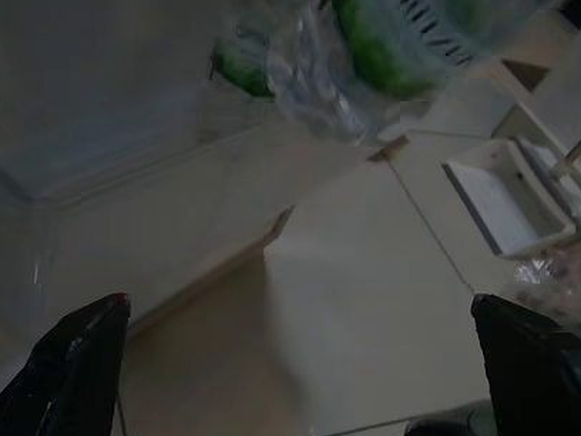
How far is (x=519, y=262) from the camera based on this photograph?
1.069 meters

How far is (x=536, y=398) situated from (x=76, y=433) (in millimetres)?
67

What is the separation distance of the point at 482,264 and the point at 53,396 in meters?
1.059

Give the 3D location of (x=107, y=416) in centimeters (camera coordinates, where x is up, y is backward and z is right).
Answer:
(-3.3, -9.2, -3.0)

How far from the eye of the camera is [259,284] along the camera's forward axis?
803 mm

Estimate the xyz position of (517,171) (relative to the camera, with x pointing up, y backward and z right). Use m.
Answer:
(0.096, -1.234, 0.476)

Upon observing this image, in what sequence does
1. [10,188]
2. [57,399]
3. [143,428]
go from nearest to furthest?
[57,399] < [10,188] < [143,428]

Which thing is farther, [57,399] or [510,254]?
[510,254]

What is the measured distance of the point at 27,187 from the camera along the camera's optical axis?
249 millimetres

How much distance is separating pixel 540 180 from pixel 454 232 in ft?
0.730

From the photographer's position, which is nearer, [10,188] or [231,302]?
[10,188]

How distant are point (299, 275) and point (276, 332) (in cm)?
10.8

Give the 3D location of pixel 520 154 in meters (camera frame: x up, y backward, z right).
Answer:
(0.131, -1.228, 0.479)

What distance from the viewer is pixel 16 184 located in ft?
0.806

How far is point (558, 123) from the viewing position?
1.167 metres

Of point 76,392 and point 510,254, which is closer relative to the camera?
point 76,392

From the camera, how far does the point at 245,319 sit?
0.767 metres

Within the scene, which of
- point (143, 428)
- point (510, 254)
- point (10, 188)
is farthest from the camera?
point (510, 254)

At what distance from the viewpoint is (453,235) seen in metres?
1.102

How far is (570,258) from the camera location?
1.060 m

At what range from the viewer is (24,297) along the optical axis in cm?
29.1

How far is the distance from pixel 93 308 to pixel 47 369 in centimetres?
2.2
